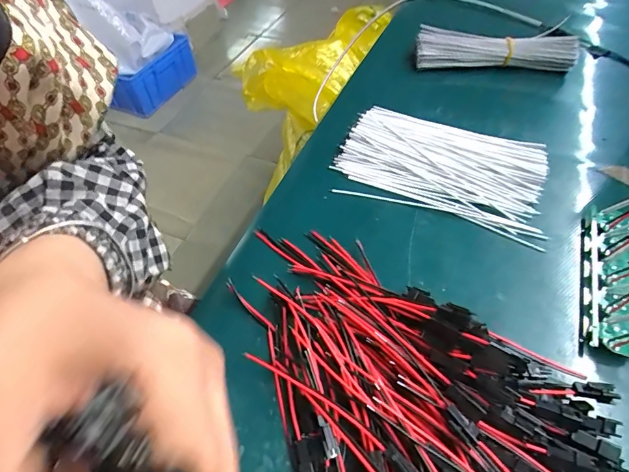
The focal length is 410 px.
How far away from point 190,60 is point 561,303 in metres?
1.70

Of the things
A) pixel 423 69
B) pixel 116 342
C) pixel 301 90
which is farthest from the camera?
pixel 301 90

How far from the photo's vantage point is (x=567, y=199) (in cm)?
29.4

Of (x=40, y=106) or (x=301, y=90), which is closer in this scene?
(x=40, y=106)

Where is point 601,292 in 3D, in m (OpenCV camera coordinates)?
(0.166, 0.033, 0.238)

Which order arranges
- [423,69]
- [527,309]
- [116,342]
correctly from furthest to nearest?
[423,69]
[527,309]
[116,342]

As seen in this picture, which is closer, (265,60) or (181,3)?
(265,60)

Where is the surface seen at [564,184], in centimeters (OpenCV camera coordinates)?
(18.3, -3.7, 30.0)

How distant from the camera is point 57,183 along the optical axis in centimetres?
23.1

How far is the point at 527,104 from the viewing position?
39.7 centimetres

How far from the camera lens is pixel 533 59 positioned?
0.37m

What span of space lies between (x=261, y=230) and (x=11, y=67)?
0.16m

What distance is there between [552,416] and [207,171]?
155.4 centimetres

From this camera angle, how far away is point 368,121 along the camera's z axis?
0.33 meters

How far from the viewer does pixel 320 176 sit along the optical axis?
0.32m

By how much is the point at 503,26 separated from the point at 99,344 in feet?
1.66

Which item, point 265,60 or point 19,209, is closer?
point 19,209

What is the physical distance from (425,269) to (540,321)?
71 mm

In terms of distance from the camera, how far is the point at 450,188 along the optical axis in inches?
11.75

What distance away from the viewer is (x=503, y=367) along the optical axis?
7.52 inches

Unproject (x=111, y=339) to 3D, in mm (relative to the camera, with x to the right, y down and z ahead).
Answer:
(-61, 31, 124)

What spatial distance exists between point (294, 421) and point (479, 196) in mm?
196

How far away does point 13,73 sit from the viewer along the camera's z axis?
0.632 ft
